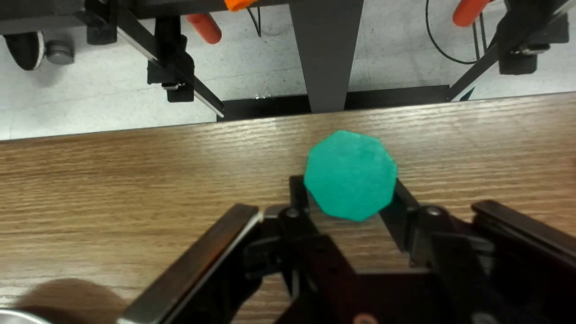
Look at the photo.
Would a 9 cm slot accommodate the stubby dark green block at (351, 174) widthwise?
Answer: yes
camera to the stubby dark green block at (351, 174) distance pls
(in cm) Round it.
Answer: It's 15 cm away.
